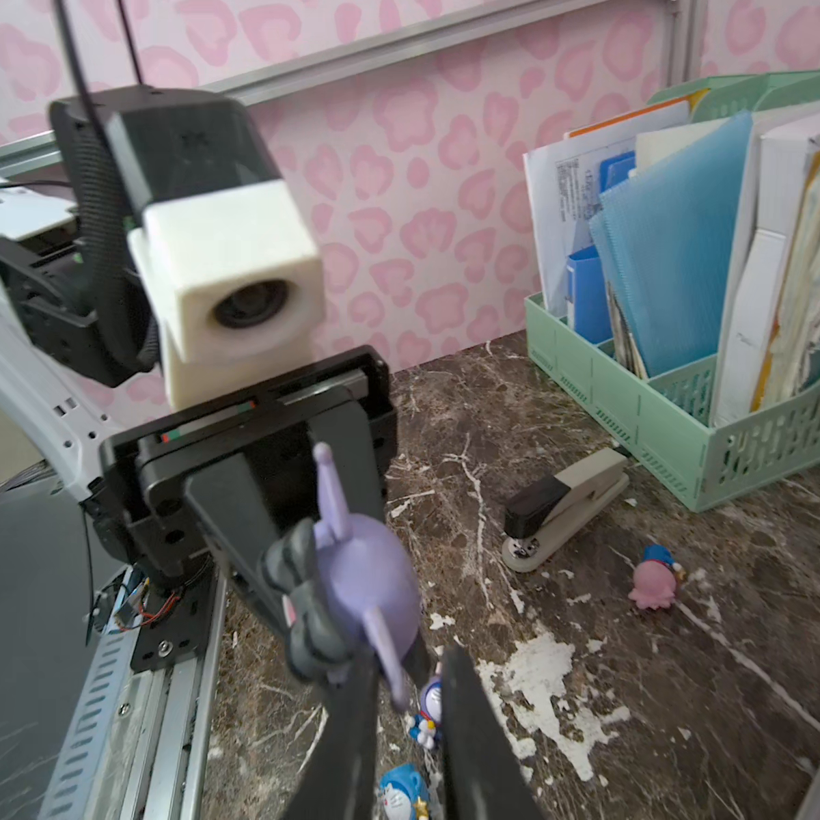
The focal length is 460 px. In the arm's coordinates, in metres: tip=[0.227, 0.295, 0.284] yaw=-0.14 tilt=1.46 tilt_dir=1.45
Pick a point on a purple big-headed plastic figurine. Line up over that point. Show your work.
Purple big-headed plastic figurine: pixel (364, 576)
Where the gripper would land: (410, 681)
Offset right in the picture ≈ -0.009 m
Offset up in the picture ≈ 0.018 m
Picture right, in the arm's axes = (cos(yaw), sin(yaw)) = (cos(-0.14), sin(-0.14)) = (0.990, -0.140)
Picture up, in the arm's axes = (-sin(yaw), cos(yaw)) = (0.140, 0.990)
Move = offset right × picture right + offset up × picture up = -0.009 × (0.990, -0.140) + 0.018 × (0.140, 0.990) = (-0.006, 0.019) m
Target = tip + move = (0.227, 0.295) + (-0.006, 0.019) = (0.221, 0.314) m
Length of the move = √((-0.006)² + 0.019²) = 0.01992 m
Already lined up (within 0.02 m)? 0.01992 < 0.02, so yes
